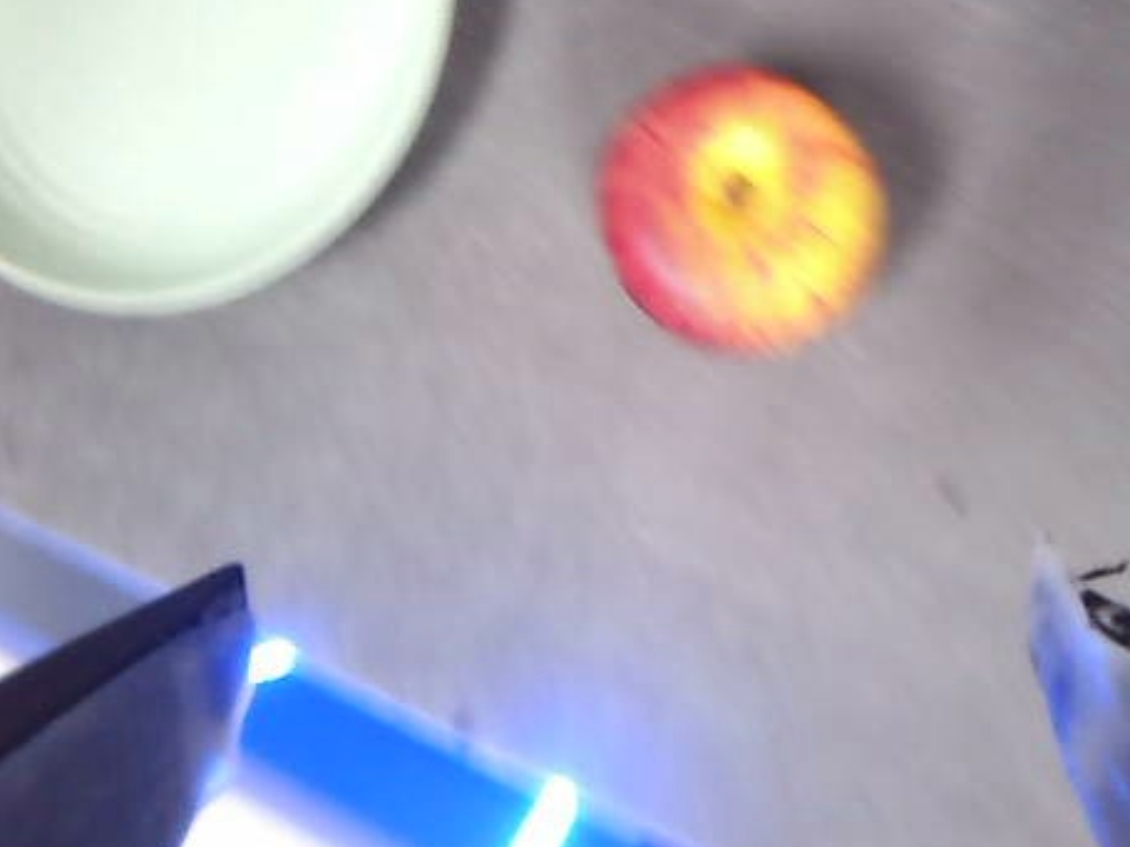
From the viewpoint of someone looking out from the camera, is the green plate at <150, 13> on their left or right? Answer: left
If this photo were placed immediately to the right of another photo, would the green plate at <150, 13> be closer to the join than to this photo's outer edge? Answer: yes
